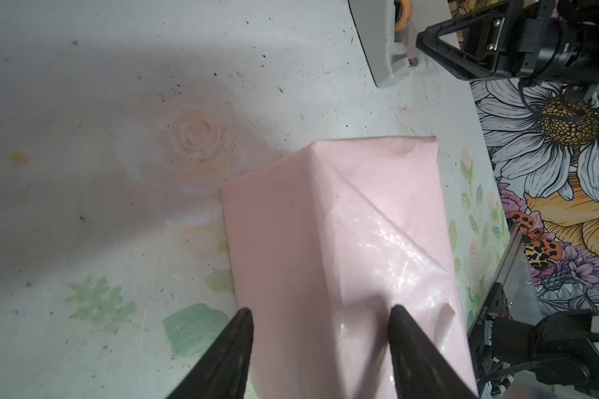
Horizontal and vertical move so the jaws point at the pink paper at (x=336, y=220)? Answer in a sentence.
To face the pink paper at (x=336, y=220) head-on, the hand should translate 0.006 m to the right and 0.040 m up.

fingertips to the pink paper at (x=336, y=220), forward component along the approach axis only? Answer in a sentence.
The axial distance from the jaws to the pink paper at (x=336, y=220) is 0.007 m.

